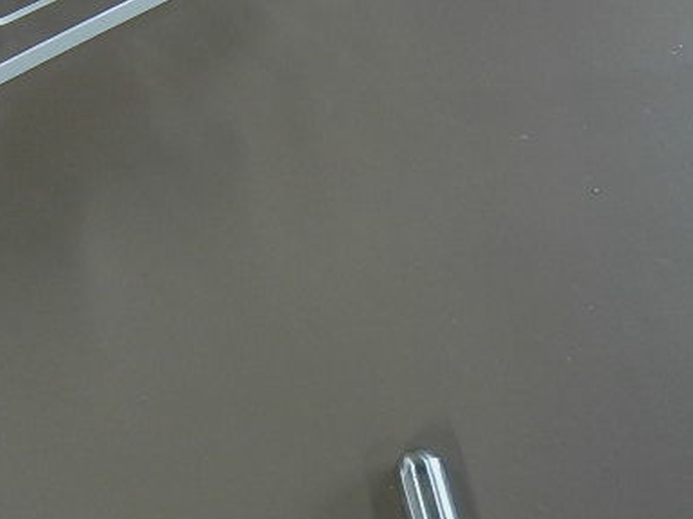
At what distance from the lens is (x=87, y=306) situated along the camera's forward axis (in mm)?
428

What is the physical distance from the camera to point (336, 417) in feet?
1.360

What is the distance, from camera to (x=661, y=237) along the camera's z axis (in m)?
0.439

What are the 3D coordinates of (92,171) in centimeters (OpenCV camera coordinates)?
(-13.0, -4.6, 44.6)

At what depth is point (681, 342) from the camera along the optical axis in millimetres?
425

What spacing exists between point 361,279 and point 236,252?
0.214 ft

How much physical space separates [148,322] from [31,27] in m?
0.174

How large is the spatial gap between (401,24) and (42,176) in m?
0.208

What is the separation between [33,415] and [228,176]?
0.486 feet

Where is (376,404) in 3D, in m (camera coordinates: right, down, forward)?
(0.015, 0.072, 0.416)

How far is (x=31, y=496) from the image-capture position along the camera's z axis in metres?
0.405

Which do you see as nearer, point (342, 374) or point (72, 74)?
point (342, 374)

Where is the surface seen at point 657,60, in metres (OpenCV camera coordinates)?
(0.180, -0.116, 0.466)

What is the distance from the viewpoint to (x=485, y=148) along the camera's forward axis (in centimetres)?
45.1

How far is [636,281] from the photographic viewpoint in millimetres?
433

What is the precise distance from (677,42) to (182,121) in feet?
0.937

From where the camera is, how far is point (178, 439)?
1.351 ft

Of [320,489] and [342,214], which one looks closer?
[320,489]

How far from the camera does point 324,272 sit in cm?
43.3

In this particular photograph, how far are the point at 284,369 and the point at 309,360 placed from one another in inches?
0.51

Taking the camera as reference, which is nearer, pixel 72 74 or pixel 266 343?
pixel 266 343
